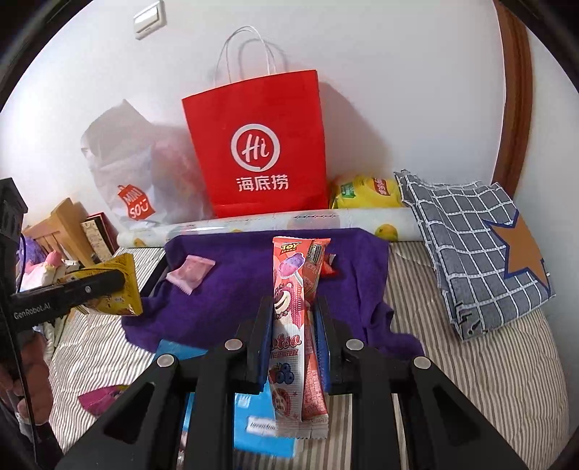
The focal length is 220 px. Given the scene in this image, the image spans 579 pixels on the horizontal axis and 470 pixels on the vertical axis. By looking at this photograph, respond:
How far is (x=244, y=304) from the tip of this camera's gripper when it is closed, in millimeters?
174

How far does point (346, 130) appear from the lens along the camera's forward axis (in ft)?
1.287

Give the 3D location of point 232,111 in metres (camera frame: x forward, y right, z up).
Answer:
(0.293, -0.096, 0.209)

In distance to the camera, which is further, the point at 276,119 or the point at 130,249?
the point at 130,249

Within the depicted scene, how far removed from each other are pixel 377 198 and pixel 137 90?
1.943ft

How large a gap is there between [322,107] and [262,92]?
0.480ft

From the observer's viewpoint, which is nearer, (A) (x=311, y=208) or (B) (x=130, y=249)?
(A) (x=311, y=208)

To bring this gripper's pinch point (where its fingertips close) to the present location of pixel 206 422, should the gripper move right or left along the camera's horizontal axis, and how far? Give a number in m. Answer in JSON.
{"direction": "left", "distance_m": 0.024}

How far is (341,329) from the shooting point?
86 millimetres

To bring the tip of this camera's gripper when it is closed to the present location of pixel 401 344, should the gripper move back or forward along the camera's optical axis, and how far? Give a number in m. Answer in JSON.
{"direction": "forward", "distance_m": 0.061}

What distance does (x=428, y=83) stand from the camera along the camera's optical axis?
0.288m

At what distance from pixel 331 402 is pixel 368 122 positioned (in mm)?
456

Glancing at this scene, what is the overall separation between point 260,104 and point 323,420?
35.7cm

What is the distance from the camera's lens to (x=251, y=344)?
7.6 cm

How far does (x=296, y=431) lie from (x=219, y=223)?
351mm

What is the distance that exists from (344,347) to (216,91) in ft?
1.204

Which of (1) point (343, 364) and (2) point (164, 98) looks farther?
(2) point (164, 98)

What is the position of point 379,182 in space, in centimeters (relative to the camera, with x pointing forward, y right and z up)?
(41.6, 17.0, 12.7)

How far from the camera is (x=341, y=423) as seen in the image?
16.0cm

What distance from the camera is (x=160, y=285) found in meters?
0.309

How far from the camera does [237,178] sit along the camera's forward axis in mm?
373

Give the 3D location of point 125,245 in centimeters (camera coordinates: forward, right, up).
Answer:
(41.9, -40.1, 0.1)

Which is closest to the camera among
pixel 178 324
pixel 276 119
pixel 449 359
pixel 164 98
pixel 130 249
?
pixel 449 359

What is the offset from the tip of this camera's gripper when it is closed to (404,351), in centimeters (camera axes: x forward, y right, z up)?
(6.1, 11.2, -7.3)

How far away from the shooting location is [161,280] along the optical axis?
313mm

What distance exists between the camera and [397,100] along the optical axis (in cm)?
33.0

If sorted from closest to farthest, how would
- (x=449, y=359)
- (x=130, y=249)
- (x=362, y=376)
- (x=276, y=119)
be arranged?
(x=362, y=376)
(x=449, y=359)
(x=276, y=119)
(x=130, y=249)
